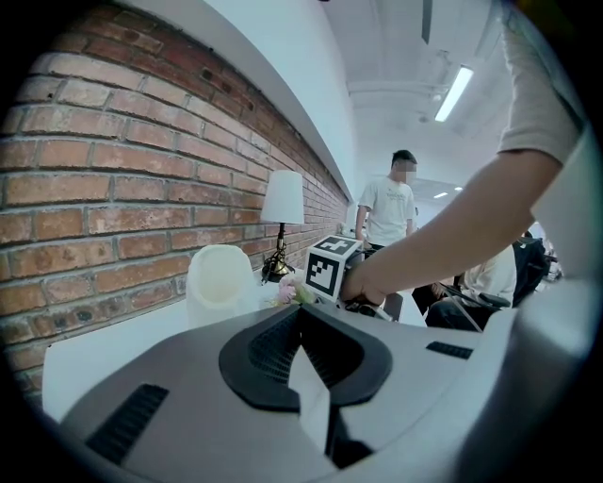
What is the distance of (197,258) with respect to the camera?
102mm

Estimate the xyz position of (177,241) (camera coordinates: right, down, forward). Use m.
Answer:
(-0.296, 0.006, 0.280)

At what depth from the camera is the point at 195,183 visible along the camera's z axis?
299mm

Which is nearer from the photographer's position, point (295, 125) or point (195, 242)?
point (195, 242)

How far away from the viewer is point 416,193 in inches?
142.07

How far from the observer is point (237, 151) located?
395mm

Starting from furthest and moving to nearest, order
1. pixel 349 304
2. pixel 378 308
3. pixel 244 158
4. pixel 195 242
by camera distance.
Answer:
1. pixel 244 158
2. pixel 195 242
3. pixel 349 304
4. pixel 378 308

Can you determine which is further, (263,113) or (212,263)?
(263,113)

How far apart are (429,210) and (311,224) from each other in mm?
4692

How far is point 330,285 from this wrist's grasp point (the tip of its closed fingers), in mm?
78

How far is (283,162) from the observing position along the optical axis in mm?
634

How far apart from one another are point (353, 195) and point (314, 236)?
198.0 cm

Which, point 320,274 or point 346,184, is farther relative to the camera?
point 346,184

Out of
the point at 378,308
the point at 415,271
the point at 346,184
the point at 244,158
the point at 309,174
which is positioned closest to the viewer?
the point at 415,271

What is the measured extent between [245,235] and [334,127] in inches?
40.18

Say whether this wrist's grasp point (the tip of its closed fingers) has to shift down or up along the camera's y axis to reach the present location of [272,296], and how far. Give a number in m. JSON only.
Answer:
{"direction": "down", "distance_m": 0.117}

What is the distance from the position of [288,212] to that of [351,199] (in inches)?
100.58

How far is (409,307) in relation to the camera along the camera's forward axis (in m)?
0.367

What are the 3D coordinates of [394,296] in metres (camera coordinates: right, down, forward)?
(0.147, 0.091, 0.190)

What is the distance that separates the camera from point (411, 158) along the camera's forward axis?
815 millimetres

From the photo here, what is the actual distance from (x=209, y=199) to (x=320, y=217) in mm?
1070

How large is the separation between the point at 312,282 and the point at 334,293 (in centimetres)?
3.9

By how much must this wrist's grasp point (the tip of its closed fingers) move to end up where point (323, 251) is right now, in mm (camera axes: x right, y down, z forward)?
(24, -36, 85)

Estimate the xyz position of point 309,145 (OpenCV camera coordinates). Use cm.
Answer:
(6.0, -62.1, 84.9)

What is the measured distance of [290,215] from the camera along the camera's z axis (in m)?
0.445

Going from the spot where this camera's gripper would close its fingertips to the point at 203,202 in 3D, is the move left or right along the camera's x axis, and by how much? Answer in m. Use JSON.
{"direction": "left", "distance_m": 0.265}

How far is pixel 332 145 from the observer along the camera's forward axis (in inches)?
34.21
